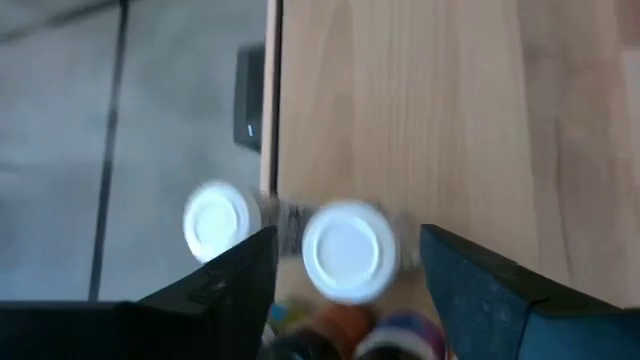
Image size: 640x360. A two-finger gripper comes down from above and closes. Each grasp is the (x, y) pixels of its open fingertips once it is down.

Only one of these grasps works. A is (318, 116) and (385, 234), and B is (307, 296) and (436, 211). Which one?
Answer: B

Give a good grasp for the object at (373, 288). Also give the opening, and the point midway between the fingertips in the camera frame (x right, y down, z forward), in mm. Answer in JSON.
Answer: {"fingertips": [[352, 189], [374, 313]], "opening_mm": 66, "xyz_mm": [22, 35, 173]}

